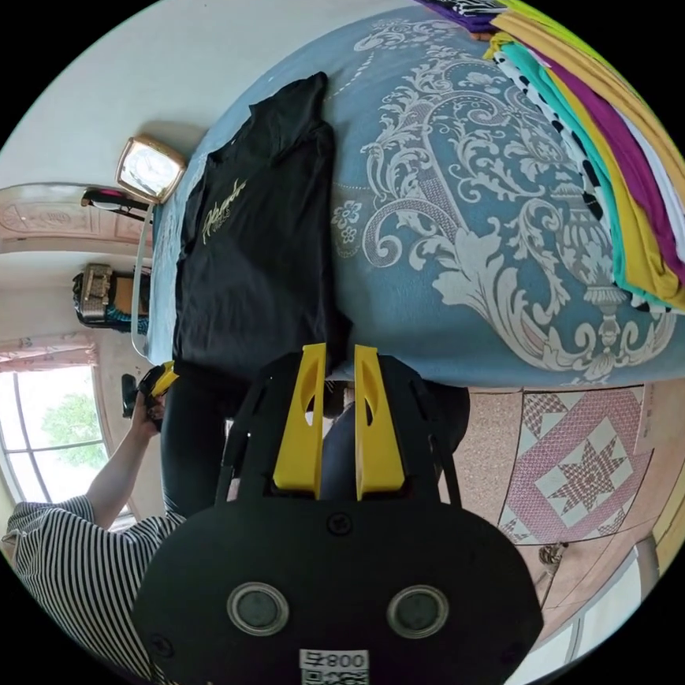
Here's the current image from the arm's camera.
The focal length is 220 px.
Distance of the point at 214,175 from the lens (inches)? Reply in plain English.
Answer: It's roughly 26.2 inches from the lens.
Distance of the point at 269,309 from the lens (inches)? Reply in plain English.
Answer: It's roughly 15.9 inches from the lens.
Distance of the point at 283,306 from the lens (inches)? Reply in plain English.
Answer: It's roughly 15.2 inches from the lens.
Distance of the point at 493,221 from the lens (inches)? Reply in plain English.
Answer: It's roughly 8.1 inches from the lens.
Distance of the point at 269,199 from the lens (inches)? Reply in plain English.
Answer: It's roughly 16.7 inches from the lens.
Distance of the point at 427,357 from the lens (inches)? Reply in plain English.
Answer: It's roughly 10.5 inches from the lens.
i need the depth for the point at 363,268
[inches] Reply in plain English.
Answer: Approximately 12.1 inches.
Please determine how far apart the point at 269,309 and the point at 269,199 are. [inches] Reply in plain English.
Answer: Somewhere around 10.3 inches.
